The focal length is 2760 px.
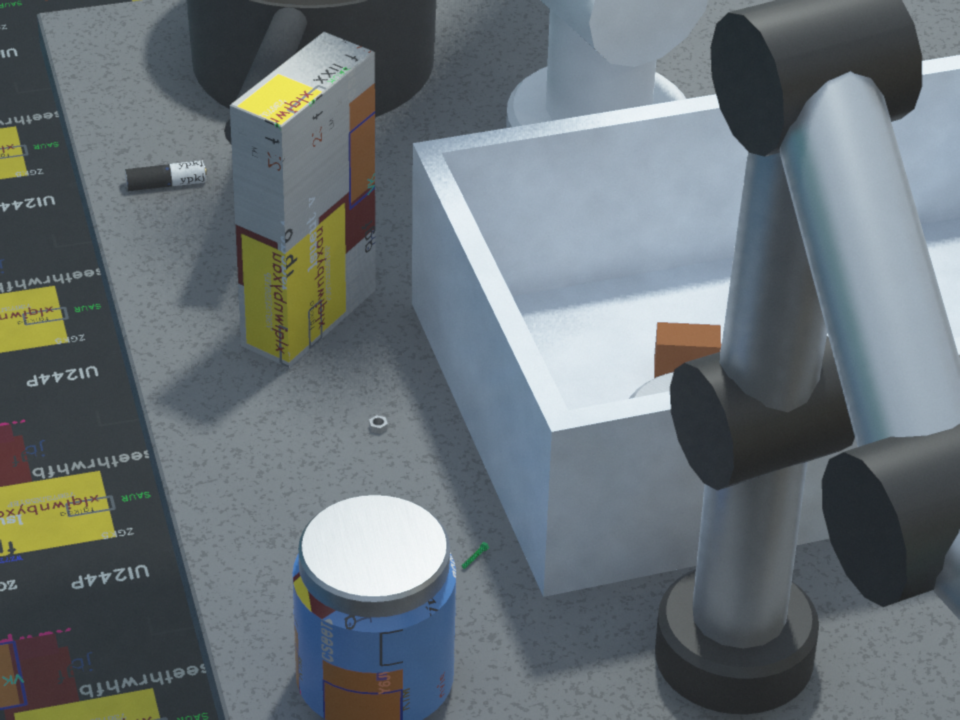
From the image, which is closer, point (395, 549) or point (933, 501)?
point (933, 501)

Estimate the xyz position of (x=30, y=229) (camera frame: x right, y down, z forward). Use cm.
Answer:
(-47.4, -13.8, 290.7)

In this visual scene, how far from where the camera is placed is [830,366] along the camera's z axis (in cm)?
132.2

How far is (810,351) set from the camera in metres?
1.29

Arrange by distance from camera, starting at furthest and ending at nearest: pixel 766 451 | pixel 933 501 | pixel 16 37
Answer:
pixel 16 37
pixel 766 451
pixel 933 501

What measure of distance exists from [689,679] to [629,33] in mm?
450

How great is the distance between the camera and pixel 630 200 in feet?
5.44

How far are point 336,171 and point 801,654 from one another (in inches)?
15.66

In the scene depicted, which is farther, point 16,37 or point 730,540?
point 16,37

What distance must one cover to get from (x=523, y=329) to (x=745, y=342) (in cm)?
21.1

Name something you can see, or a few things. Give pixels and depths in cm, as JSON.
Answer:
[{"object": "jar", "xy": [374, 611], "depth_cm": 135.3}, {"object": "block", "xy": [683, 344], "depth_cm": 160.4}]

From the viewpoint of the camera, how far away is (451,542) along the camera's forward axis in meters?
1.52

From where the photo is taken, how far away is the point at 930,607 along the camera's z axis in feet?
4.89

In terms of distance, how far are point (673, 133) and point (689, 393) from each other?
0.34 meters

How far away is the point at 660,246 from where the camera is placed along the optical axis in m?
1.69

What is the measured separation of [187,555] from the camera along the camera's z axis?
1508 mm

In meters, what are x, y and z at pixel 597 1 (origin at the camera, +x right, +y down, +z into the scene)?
(0.070, -0.215, 1.653)

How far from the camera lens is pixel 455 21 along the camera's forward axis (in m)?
1.91
